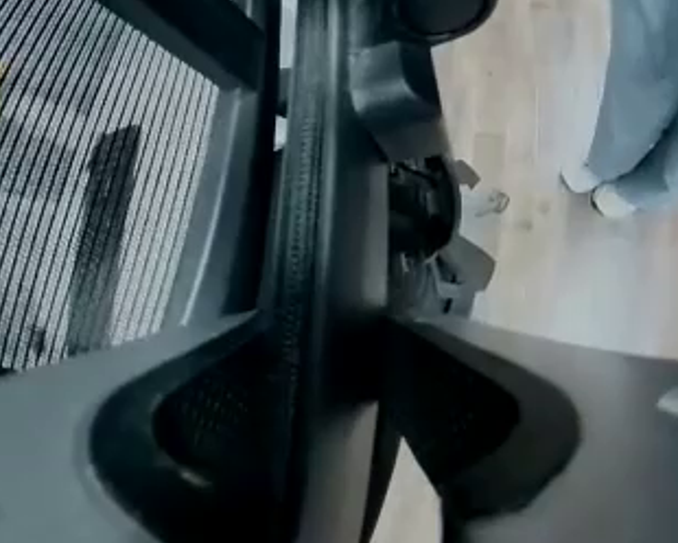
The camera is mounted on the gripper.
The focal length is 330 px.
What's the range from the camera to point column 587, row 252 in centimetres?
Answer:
Point column 587, row 252 has a depth from the camera of 82.7 centimetres.
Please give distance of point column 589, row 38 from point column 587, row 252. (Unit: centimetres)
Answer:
The real-world distance between point column 589, row 38 and point column 587, row 252 is approximately 67.9 centimetres.
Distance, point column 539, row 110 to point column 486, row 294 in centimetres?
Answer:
The segment joining point column 539, row 110 and point column 486, row 294 has a length of 57.9 centimetres.
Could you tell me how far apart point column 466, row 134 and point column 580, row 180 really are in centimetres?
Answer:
As the crow flies, point column 466, row 134 to point column 580, row 180 is 37.3 centimetres.
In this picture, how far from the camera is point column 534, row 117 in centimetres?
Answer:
Measured from the camera, point column 534, row 117 is 85.8 centimetres away.
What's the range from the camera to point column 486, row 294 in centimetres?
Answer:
Point column 486, row 294 appears at a camera distance of 97.0 centimetres.
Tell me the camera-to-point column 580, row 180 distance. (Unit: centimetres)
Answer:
The camera is separated from point column 580, row 180 by 81.4 centimetres.
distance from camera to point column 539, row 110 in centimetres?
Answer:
The range from the camera to point column 539, row 110 is 84.9 centimetres.
